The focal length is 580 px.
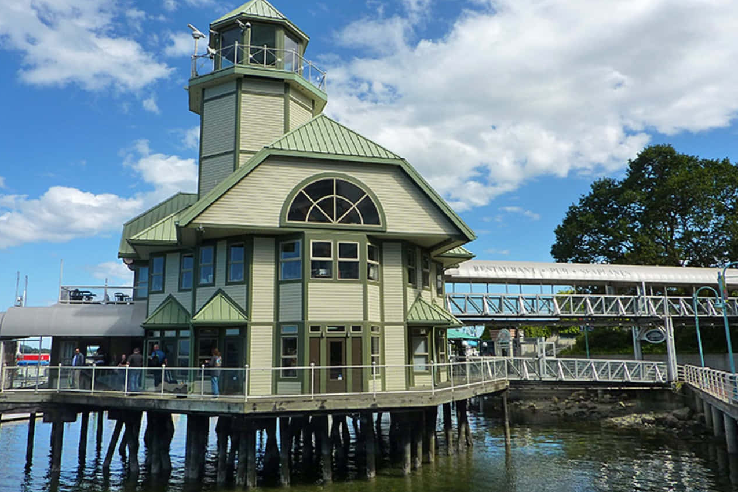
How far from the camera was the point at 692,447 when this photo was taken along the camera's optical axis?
1018 inches

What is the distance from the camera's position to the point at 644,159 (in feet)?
181

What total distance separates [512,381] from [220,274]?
16.3 meters

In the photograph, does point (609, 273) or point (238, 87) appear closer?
point (238, 87)

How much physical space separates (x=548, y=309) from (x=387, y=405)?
18627 mm

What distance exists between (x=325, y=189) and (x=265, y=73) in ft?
21.4

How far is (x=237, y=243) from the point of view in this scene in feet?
70.5

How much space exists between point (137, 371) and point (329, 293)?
22.6 ft

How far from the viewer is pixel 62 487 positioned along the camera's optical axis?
68.3ft

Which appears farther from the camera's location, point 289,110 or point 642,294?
point 642,294

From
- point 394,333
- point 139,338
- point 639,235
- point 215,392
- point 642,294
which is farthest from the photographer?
point 639,235

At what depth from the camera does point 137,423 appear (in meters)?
22.2

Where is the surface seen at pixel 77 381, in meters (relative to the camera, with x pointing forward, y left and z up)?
(20.90, 10.45, -4.83)

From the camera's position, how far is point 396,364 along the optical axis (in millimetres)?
21635

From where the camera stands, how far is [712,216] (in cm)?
4958

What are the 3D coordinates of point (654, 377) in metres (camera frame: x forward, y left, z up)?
(31.78, -15.42, -7.11)

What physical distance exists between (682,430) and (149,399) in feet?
82.3

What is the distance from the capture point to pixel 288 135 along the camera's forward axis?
21.7m

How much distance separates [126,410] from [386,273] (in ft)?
36.4

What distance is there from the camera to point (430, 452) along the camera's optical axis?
22939 mm

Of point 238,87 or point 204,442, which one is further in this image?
point 238,87

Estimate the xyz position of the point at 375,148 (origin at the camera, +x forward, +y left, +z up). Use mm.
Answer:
(22319, -230, 3743)

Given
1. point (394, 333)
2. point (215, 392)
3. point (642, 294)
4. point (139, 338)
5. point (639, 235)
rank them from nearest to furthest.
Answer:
point (215, 392) < point (394, 333) < point (139, 338) < point (642, 294) < point (639, 235)
